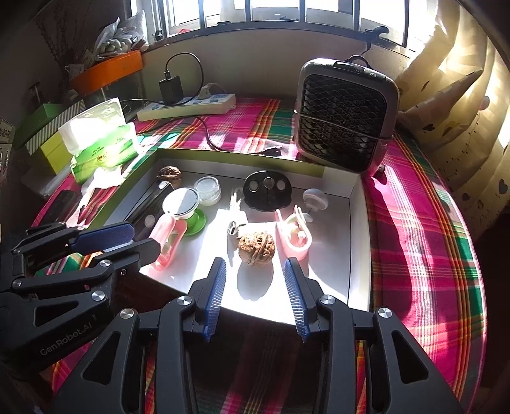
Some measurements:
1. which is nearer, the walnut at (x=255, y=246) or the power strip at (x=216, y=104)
the walnut
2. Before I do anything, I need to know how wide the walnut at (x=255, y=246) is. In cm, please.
about 2.7cm
